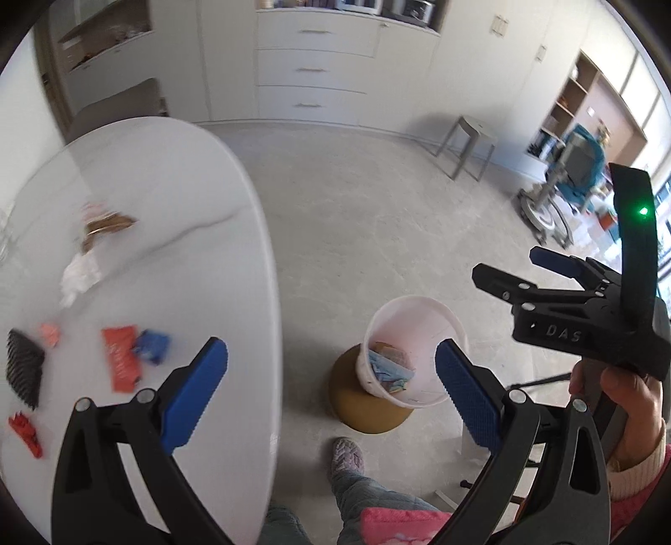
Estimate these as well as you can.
Estimate the camera's range to the red wrapper at (119, 358). Report lengths in mm. Answer in a sentence.
The red wrapper at (119, 358) sits 201 millimetres from the camera.
What's the range from the camera to the grey stool at (467, 144), in mm? Answer in a sentence.
Seen from the camera, the grey stool at (467, 144) lies at a depth of 1456 millimetres.
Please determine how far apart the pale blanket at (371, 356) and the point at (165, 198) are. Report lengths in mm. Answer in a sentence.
I don't see a pale blanket.
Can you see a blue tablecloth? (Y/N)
N
